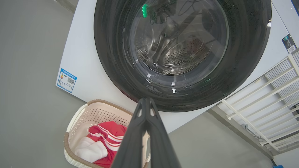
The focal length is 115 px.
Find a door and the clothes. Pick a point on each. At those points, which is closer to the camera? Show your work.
Door: pixel (111, 58), depth ≈ 34.8 cm
Clothes: pixel (105, 130), depth ≈ 39.0 cm
Depths: 34.8 < 39.0
Answer: door
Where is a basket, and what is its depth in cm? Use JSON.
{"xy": [77, 116], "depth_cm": 33.9}
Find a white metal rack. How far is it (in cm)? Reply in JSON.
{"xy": [269, 93], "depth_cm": 114.5}
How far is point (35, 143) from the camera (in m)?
0.33
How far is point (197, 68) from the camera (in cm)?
39.5
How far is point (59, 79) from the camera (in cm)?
45.5
